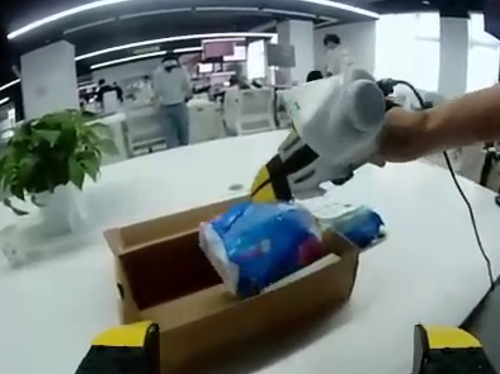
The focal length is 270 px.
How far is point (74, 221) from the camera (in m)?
0.536
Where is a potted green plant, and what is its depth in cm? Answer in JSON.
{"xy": [56, 162], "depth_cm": 43.0}
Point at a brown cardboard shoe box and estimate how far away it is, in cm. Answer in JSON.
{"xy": [168, 283], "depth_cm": 36.7}
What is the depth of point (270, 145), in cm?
108.7
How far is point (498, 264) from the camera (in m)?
0.402
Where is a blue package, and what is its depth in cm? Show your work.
Pixel: (255, 245)
Opposite edges: (241, 203), (282, 276)
Size in the image = √((282 − 241)² + (276 − 203)²) = 84 px
True size ≈ 10.0 cm
Depth = focal length × true size / size in the image = 270 × 10.0 / 84 = 32.1 cm
